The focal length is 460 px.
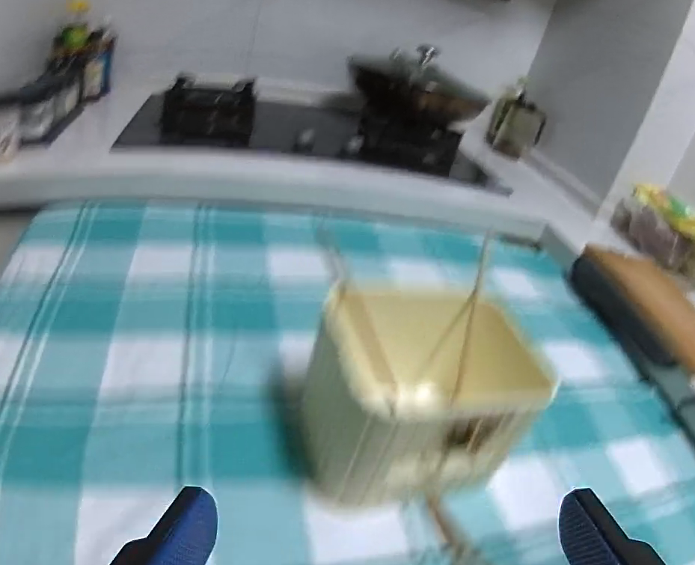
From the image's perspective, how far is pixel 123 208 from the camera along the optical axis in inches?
23.89

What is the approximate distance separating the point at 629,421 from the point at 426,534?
0.34 meters

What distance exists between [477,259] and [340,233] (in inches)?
8.81

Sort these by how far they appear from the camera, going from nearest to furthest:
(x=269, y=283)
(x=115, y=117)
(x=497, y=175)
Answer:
(x=269, y=283), (x=115, y=117), (x=497, y=175)

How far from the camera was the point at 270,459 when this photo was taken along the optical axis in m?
0.34

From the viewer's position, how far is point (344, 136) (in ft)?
3.03

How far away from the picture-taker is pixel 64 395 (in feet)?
1.12

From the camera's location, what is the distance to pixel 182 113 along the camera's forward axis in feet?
2.56

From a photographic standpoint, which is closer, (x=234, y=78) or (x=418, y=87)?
(x=418, y=87)

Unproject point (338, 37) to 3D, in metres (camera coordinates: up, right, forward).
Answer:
(0.638, -0.034, 1.079)

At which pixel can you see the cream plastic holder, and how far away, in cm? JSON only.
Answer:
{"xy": [426, 388], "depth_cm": 43.5}

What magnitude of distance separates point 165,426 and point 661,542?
1.609 ft

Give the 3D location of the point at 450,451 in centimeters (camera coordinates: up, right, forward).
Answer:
(-11.4, 7.0, 29.4)

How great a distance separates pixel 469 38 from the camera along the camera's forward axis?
1133 mm

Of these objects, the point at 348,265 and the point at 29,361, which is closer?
the point at 29,361

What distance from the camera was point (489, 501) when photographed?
1.152 feet

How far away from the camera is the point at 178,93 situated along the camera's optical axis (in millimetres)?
786

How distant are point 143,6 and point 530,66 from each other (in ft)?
3.49

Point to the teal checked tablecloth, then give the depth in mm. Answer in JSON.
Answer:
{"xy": [104, 335], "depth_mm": 413}
